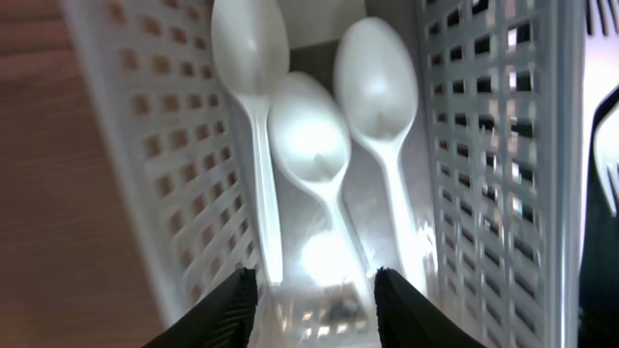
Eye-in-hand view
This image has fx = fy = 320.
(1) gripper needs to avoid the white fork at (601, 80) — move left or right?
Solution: left
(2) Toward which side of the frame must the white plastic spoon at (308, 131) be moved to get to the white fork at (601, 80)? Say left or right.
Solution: right
